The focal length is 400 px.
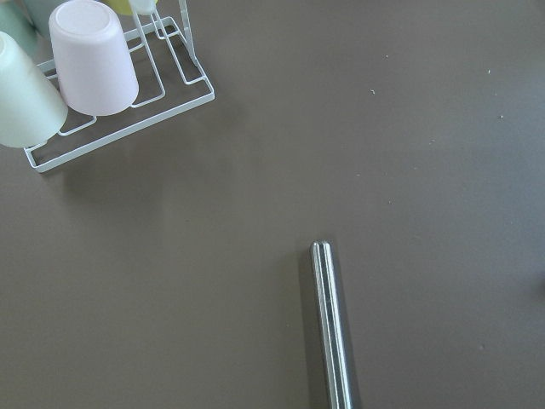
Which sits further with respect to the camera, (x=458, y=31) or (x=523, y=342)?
(x=458, y=31)

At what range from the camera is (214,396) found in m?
0.40

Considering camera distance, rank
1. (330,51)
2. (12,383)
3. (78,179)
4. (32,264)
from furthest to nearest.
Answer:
1. (330,51)
2. (78,179)
3. (32,264)
4. (12,383)

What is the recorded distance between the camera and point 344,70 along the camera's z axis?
537 mm

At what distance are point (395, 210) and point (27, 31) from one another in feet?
1.48

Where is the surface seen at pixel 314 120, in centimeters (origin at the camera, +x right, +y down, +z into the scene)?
(5.4, -11.1, 50.9)

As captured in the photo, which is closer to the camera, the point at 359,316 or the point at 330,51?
the point at 359,316

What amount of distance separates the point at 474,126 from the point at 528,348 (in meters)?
0.28

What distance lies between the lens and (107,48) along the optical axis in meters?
0.35

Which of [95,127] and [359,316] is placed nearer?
[359,316]

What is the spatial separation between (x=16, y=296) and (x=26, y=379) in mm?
85

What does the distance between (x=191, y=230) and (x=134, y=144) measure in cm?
12.9

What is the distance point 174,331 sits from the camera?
1.369 feet

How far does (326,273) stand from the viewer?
1.417 feet

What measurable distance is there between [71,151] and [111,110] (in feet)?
0.34

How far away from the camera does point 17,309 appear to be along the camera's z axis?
1.350ft

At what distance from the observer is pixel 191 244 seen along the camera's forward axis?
44.7 cm

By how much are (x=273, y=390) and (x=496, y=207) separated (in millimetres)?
345

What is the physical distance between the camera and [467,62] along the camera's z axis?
557 mm

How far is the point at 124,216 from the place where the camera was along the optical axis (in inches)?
17.76

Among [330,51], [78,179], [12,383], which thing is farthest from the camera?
[330,51]

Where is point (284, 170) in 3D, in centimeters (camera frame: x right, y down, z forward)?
(1.5, -4.4, 48.4)

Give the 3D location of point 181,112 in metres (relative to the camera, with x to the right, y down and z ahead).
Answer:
(-0.114, -0.119, 0.496)
